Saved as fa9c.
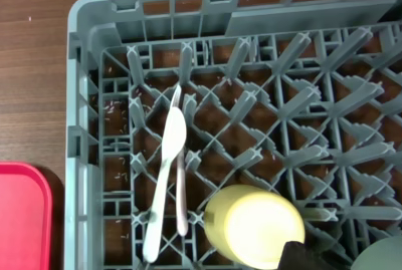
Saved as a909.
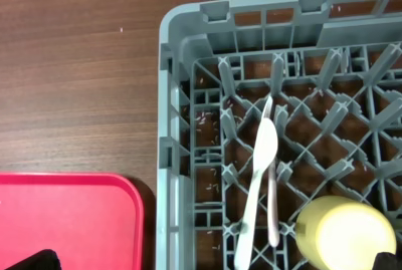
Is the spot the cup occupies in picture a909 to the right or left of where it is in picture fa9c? right
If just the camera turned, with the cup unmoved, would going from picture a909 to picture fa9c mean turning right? yes
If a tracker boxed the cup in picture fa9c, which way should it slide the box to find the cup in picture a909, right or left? right
